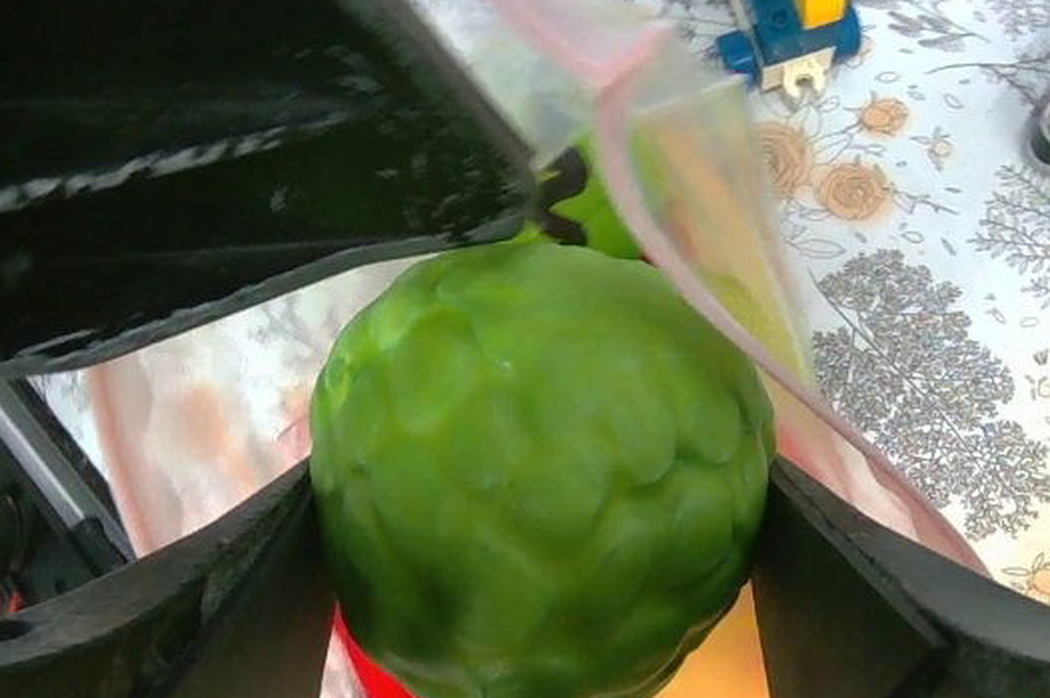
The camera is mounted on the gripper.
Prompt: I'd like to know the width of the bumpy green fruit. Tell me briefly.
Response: Just about 6 centimetres.

